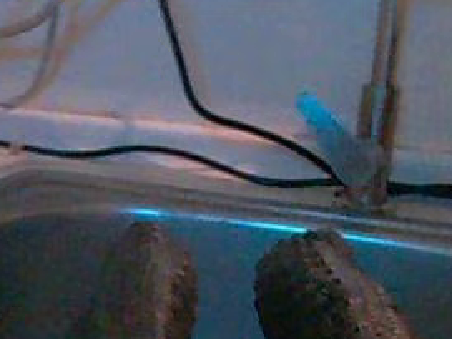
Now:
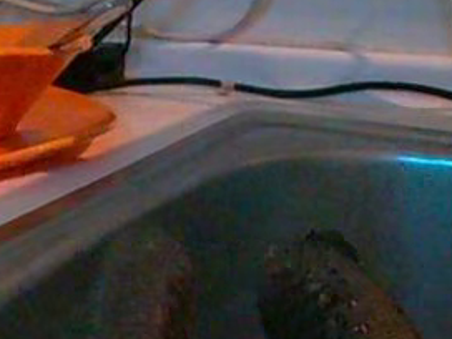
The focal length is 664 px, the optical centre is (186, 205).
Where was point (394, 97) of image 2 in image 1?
[155, 158]
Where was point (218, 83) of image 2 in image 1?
[7, 144]
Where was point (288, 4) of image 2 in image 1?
[67, 77]
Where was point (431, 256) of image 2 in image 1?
hidden
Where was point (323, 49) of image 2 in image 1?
[98, 116]
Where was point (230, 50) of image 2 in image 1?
[20, 114]
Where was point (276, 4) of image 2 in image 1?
[58, 76]
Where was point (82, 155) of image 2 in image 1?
out of view
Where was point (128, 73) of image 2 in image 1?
out of view
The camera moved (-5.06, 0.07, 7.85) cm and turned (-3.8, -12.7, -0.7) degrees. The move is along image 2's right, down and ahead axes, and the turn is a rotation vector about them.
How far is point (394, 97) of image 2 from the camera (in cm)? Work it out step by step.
In image 1: (155, 158)
Lens distortion: small
With the camera's turn undone = (155, 158) rotated by (3.8, 12.7, 0.7) degrees = (305, 113)
Shift in x = 305 - 394 = -89 px
Pixels from centre = 305 - 186 = 119 px
Depth = (focal length * move right - pixels from centre * move ahead) / shift = (664 * (-5.06) - 119 * 7.85) / (-89) = (-3359.84 - 934.15) / (-89) = -4293.99 / (-89) = 48.2 cm
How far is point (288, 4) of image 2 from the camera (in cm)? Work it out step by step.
In image 1: (67, 77)
Lens distortion: small
With the camera's turn undone = (67, 77) rotated by (3.8, 12.7, 0.7) degrees = (217, 32)
Shift in x = 217 - 288 = -71 px
Pixels from centre = 217 - 186 = 31 px
Depth = (focal length * move right - pixels from centre * move ahead) / shift = (664 * (-5.06) - 31 * 7.85) / (-71) = (-3359.84 - 243.35) / (-71) = -3603.19 / (-71) = 50.7 cm
